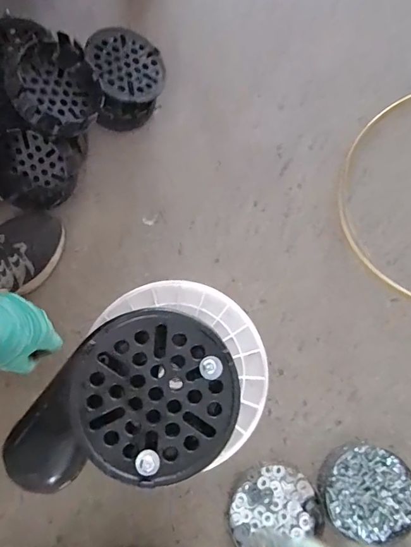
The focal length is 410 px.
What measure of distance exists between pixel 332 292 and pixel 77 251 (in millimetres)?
419

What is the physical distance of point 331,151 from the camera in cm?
71.9

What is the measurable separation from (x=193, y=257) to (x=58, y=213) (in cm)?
23.0

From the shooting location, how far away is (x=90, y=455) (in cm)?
32.4

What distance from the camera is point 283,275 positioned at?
0.678 metres

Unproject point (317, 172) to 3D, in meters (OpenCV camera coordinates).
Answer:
(0.193, -0.176, 0.713)

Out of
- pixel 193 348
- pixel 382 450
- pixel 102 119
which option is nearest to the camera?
pixel 193 348

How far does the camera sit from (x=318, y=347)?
25.37 inches

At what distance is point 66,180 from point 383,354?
57.1 centimetres

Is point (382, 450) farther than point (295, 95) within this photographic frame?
No

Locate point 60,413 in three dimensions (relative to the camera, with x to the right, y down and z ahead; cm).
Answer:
(-12.9, 12.4, 36.6)

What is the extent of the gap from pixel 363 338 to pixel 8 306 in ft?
1.700

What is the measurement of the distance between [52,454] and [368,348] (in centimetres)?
48.5

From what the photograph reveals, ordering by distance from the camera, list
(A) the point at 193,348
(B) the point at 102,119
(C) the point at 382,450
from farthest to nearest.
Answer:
(B) the point at 102,119 > (C) the point at 382,450 > (A) the point at 193,348

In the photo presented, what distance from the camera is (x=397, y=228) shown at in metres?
0.701

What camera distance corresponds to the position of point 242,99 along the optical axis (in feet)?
2.457

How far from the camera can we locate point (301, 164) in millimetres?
718

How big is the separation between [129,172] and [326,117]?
359mm

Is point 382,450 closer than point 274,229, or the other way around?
point 382,450

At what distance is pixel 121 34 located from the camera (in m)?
0.680

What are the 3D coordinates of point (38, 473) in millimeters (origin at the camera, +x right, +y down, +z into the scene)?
(-149, 179, 368)

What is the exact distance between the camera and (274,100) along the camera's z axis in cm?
74.8

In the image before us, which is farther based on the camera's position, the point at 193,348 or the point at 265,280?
the point at 265,280
